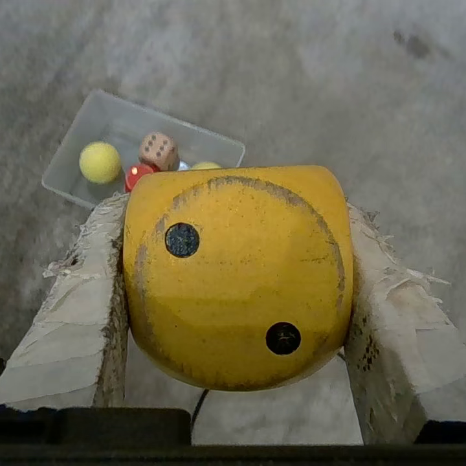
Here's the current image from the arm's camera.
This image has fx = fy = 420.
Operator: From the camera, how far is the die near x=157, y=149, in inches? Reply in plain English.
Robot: The range from the camera to the die near x=157, y=149 is 25.4 in.
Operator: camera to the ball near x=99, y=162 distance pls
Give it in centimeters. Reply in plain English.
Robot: The ball near x=99, y=162 appears at a camera distance of 63.8 cm.
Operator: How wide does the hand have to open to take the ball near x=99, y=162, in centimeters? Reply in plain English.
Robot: The true width of the ball near x=99, y=162 is 6.4 cm.
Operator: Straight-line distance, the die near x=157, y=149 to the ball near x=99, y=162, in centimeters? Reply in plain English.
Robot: The die near x=157, y=149 and the ball near x=99, y=162 are 9.1 cm apart.
